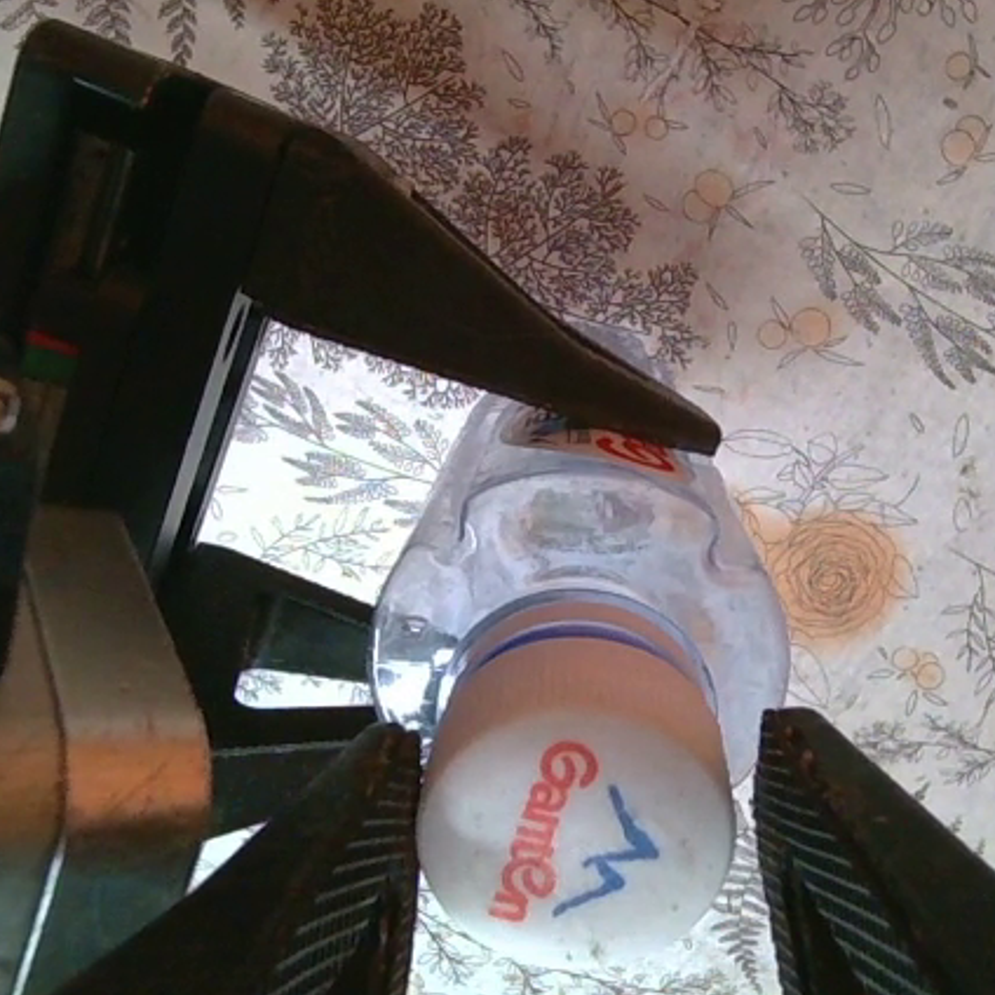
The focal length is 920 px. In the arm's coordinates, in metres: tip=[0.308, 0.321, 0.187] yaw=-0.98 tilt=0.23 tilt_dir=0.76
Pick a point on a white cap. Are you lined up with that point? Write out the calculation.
White cap: at (571, 843)
Spot straight below the gripper: (592, 758)
Error right in the image ≈ -0.001 m
Error up in the image ≈ -0.004 m
Image right, in the arm's axes = (cos(yaw), sin(yaw)) = (cos(-0.98), sin(-0.98)) = (0.557, -0.830)
Image up, in the arm's axes = (-sin(yaw), cos(yaw)) = (0.830, 0.557)
Move = error right * image right + error up * image up = -0.001 * (0.557, -0.830) + (-0.004) * (0.830, 0.557) = (-0.004, -0.001) m
Target = tip + move = (0.308, 0.321) + (-0.004, -0.001) = (0.304, 0.320) m
Length of the move = sqrt((-0.004)^2 + (-0.001)^2) = 0.004 m
Lined up (within 0.02 m)? 0.004 < 0.02, so yes
